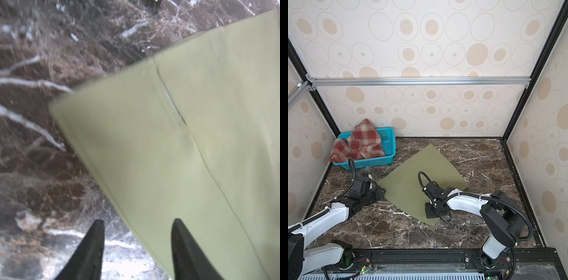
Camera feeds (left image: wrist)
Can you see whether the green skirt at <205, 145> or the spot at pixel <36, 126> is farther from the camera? green skirt at <205, 145>
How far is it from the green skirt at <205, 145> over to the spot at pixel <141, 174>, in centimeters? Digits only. 9.3
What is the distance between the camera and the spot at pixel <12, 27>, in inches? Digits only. 4.9
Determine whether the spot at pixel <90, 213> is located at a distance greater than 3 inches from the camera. yes
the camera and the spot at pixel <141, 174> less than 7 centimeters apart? no
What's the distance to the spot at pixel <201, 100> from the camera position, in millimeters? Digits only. 210
